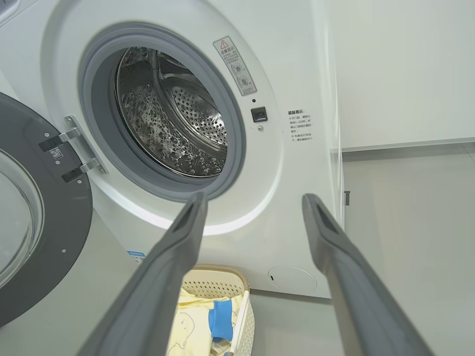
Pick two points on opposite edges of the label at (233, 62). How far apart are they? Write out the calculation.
Actual span ≈ 7.5 cm
Edge pixels: (220, 39), (251, 93)
Apparent span = √((251 − 220)² + (93 − 39)²) = 62 px
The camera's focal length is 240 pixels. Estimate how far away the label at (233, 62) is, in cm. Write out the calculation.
Distance = focal length × actual span ÷ apparent span = 240 × 7.5 ÷ 62 = 29.0 cm
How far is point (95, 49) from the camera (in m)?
0.353
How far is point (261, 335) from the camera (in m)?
0.509
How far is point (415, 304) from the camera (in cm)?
48.1
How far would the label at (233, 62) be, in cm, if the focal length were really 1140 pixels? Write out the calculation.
Distance = focal length × actual span ÷ apparent span = 1140 × 7.5 ÷ 62 = 137.9 cm
